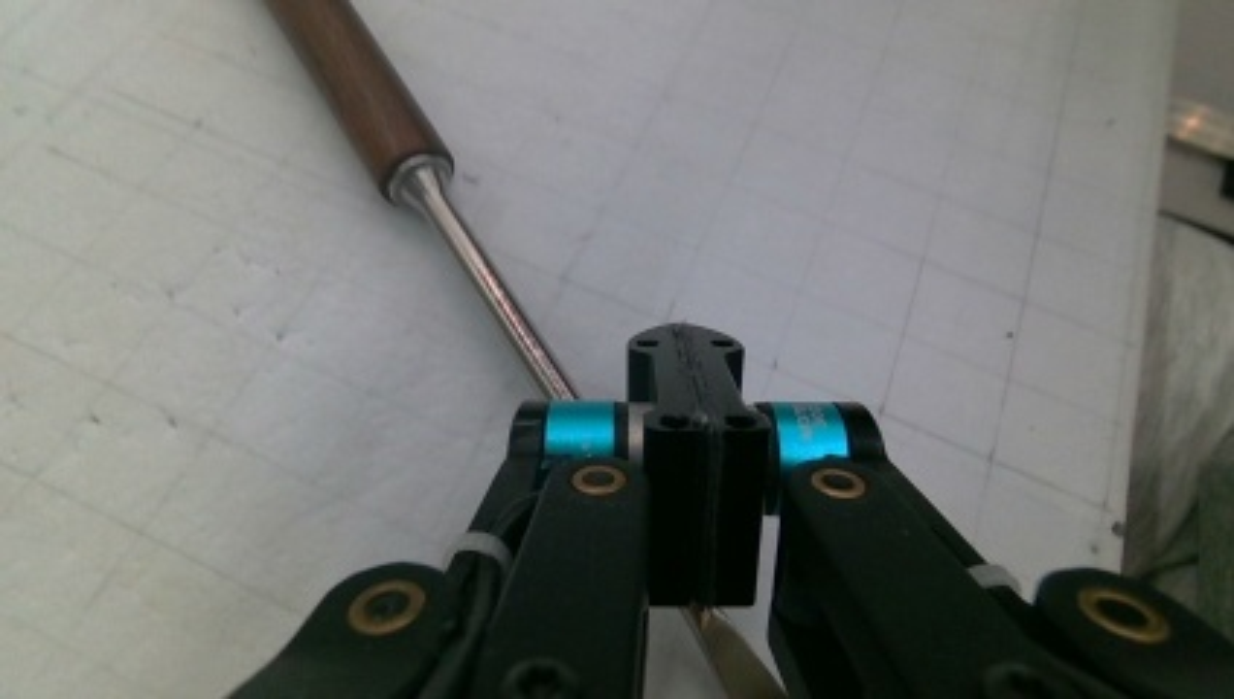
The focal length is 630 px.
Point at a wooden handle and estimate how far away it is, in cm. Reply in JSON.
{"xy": [388, 126], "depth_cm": 13.0}
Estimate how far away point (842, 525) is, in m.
0.06
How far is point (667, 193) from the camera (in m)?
0.14
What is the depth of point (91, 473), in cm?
11.5
